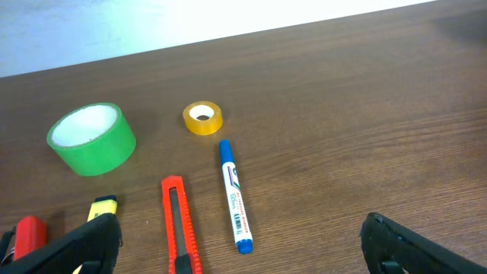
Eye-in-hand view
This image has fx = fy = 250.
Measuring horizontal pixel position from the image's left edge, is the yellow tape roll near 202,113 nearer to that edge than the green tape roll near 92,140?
no
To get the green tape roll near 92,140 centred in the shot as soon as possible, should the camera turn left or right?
left
